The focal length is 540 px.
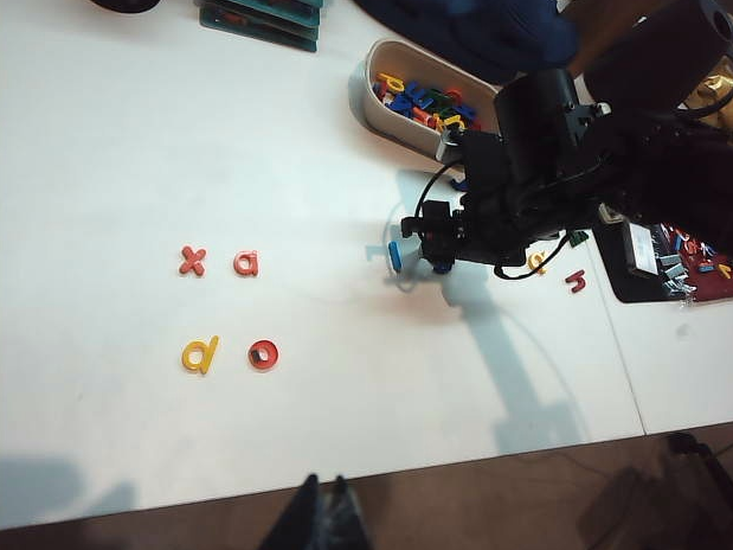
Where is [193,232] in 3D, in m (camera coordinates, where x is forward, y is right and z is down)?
(0.484, -0.154, -0.037)

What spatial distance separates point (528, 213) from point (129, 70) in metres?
0.396

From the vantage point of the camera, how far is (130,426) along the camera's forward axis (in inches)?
15.93

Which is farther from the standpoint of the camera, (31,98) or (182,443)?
(31,98)

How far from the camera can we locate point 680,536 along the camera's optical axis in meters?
1.500

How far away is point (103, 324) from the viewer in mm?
425

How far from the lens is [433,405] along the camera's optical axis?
1.681 ft

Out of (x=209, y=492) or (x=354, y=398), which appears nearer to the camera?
(x=209, y=492)

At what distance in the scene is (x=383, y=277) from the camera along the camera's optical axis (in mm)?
546

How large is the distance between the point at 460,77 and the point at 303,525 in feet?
2.108

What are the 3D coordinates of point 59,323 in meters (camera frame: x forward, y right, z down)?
(0.413, -0.231, 0.036)

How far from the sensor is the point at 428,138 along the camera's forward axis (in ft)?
1.982

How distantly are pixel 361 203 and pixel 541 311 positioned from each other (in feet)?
0.795

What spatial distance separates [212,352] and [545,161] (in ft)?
0.985

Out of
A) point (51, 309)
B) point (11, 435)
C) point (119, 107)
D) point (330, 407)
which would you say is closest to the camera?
point (11, 435)

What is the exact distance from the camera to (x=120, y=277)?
1.454ft

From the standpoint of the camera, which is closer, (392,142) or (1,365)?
(1,365)

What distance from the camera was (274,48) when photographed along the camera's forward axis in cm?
60.6

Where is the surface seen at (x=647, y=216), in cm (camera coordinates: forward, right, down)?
(31.8, 16.7, -3.5)

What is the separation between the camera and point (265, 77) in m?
0.585

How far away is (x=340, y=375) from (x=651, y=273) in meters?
0.460

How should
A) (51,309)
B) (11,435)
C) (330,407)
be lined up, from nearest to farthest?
1. (11,435)
2. (51,309)
3. (330,407)

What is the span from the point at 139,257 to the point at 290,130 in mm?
211
